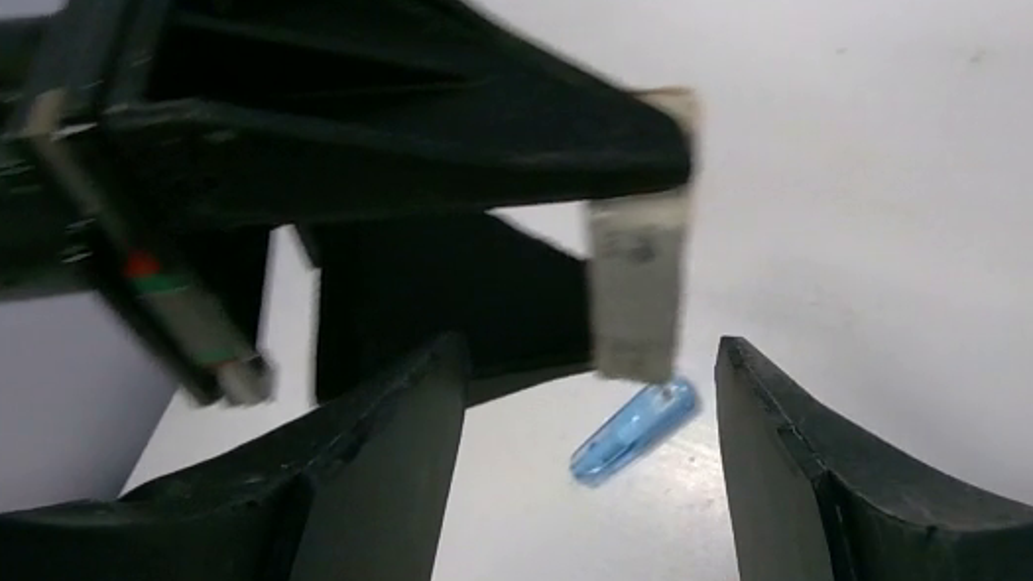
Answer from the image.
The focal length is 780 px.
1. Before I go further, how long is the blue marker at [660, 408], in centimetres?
In real life, the blue marker at [660, 408] is about 8.6 centimetres long.
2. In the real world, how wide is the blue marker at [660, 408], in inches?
The true width of the blue marker at [660, 408] is 1.1 inches.
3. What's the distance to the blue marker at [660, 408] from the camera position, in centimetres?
The distance between the lens and the blue marker at [660, 408] is 43.5 centimetres.
